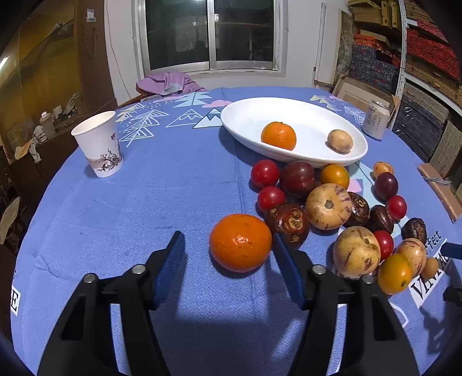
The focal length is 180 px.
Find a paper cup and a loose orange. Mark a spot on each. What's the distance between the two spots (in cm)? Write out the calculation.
Paper cup: at (100, 143), depth: about 18.7 cm
Loose orange: at (240, 242), depth: about 11.1 cm
Offset in the image plane: about 20.4 cm
Depth offset = 18.7 - 11.1 = 7.6 cm
Total distance = sqrt(offset in the image plane^2 + depth offset^2) = sqrt(20.4^2 + 7.6^2) = 21.8 cm
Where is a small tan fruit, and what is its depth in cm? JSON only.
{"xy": [340, 140], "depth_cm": 22.7}
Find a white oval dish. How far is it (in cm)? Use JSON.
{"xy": [249, 127], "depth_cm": 29.4}
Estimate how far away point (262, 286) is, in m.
0.121
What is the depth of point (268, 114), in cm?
33.8
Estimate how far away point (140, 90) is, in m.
0.882
